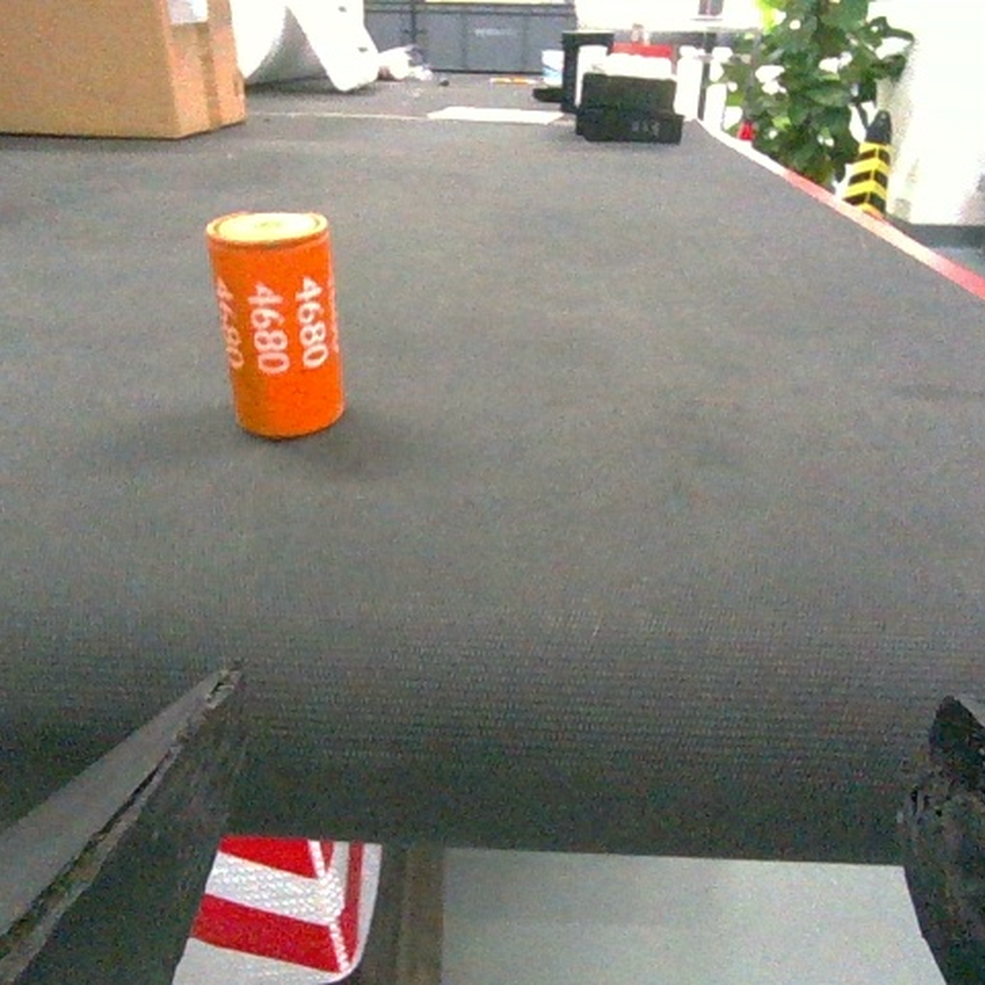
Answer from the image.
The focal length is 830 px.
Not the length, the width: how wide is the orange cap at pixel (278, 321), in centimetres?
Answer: 4.4cm.
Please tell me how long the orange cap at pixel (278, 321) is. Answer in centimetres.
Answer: 8.7cm.
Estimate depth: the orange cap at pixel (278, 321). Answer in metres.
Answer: 0.312m.
